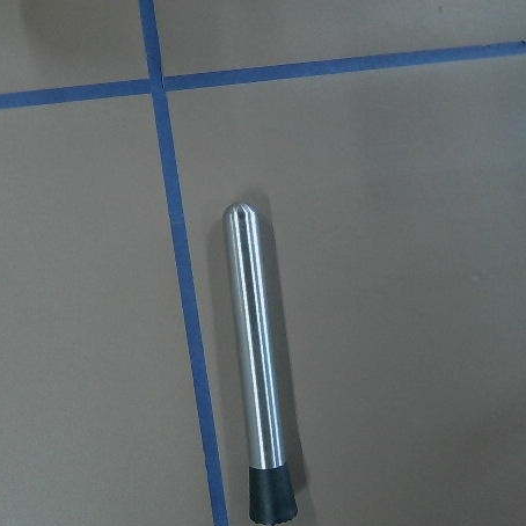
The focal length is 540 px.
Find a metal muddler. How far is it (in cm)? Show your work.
Position in the image: (274, 506)
Edges: (233, 205), (274, 524)
Span in the image = sqrt((274 - 233)**2 + (524 - 205)**2) = 322 px
Real span ~ 21.0 cm
Depth = focal length * real span / span in the image = 540 * 21.0 / 322 = 35.2 cm
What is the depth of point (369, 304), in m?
0.378
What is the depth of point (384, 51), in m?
0.378
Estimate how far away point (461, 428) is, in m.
0.386
